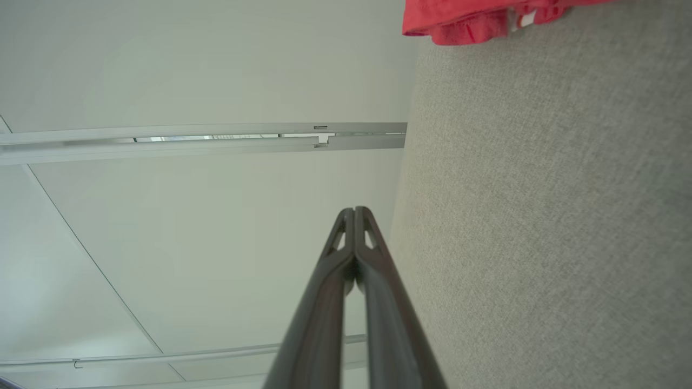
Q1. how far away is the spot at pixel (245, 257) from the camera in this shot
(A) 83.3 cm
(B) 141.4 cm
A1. (A) 83.3 cm

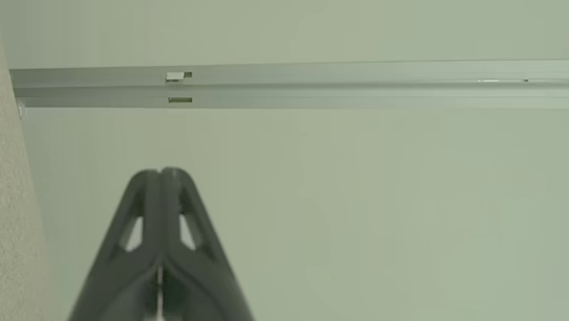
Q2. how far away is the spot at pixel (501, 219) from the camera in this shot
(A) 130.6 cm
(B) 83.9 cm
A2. (B) 83.9 cm

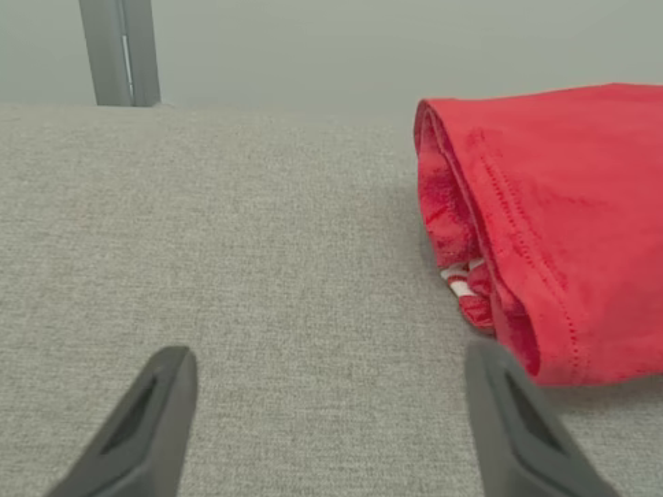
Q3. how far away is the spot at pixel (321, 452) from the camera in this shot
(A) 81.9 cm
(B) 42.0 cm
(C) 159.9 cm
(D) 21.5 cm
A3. (D) 21.5 cm

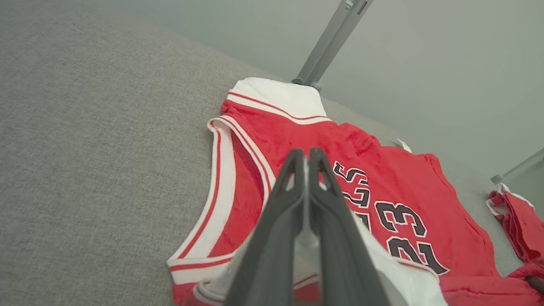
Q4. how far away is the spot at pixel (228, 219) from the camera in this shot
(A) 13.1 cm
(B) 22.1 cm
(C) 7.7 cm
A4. (B) 22.1 cm

